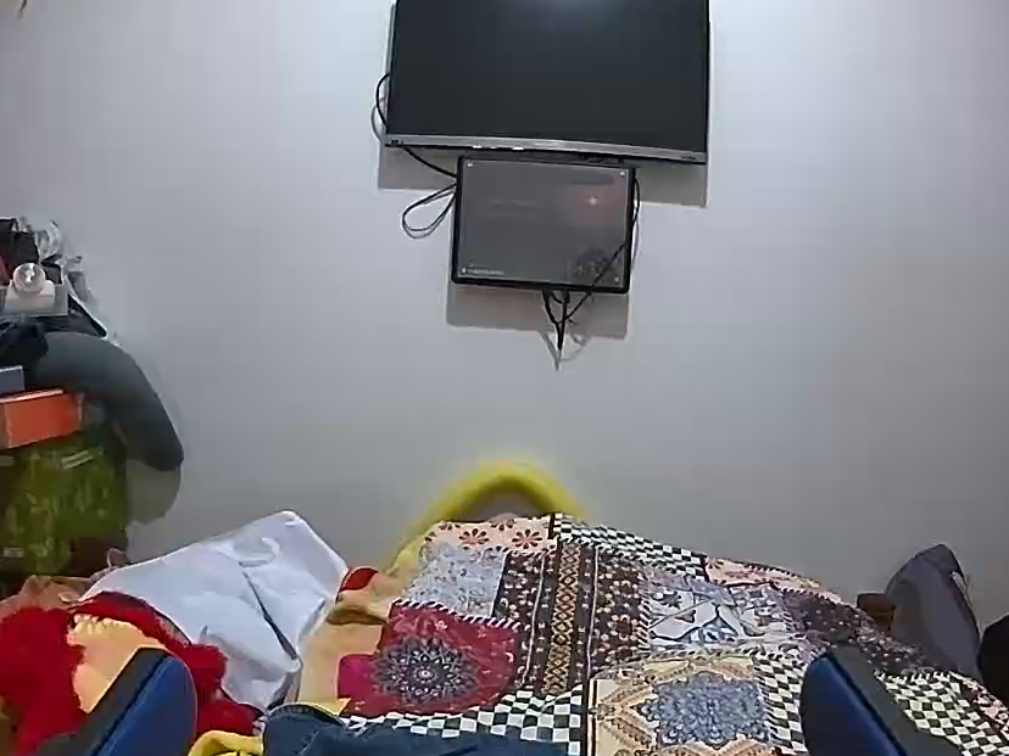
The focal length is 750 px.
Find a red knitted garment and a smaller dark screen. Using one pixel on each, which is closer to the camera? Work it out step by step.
Red knitted garment: at (59, 673), depth ≈ 62.9 cm
Smaller dark screen: at (542, 223), depth ≈ 163.5 cm
Comparison: 62.9 < 163.5
Closer to the camera: red knitted garment
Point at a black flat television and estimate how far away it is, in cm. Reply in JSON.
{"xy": [546, 65], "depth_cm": 156.9}
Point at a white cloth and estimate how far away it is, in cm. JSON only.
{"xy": [254, 588], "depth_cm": 108.5}
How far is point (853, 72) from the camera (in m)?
1.576
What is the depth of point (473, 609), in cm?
90.9
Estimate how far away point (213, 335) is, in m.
1.806
